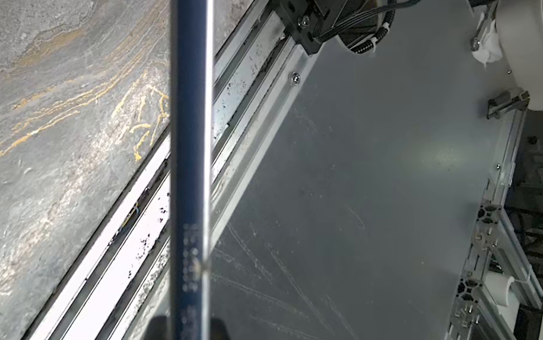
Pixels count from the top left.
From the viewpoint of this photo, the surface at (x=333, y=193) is 16.9in away.
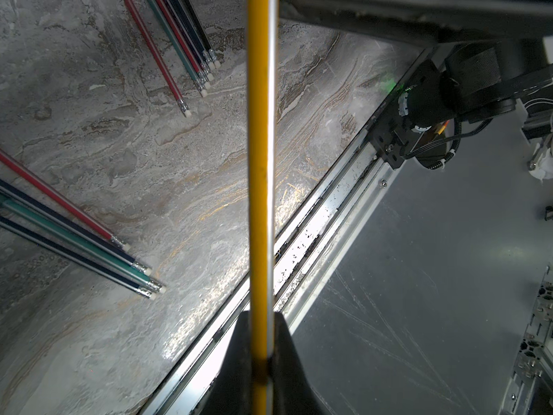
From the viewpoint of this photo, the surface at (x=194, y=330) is 9.7in away.
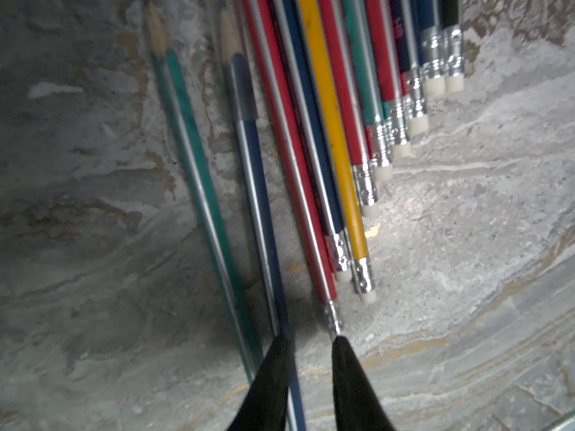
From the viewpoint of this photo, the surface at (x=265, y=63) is 3.1in away.
